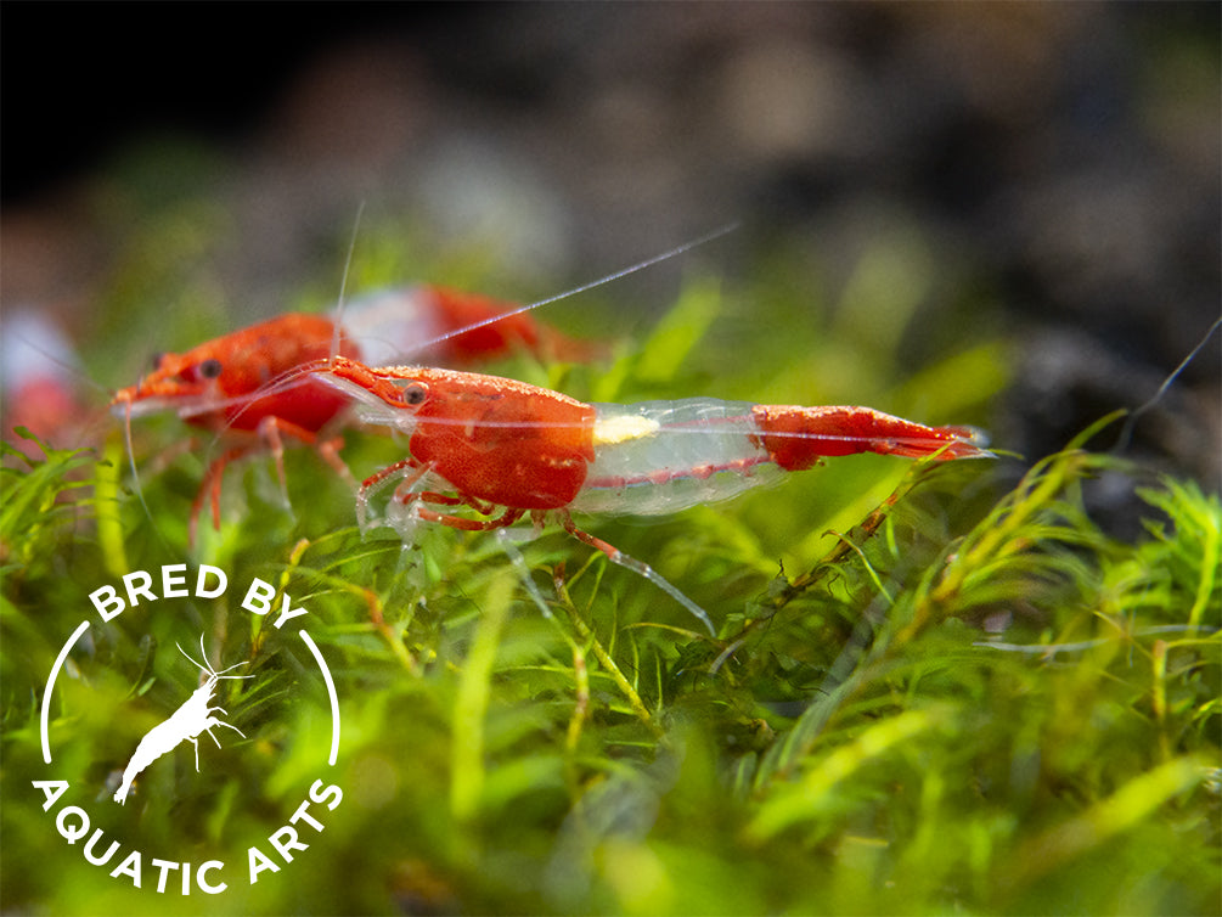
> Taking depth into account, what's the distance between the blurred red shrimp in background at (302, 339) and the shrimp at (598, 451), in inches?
0.6 in.
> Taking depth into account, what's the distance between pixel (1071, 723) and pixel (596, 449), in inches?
0.6 in.
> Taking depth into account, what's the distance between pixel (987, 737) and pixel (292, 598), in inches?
0.8 in.
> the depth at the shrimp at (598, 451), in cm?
3.8 cm.
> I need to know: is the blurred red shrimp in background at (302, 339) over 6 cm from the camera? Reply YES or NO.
NO.
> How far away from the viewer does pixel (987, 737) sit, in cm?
3.5 cm.
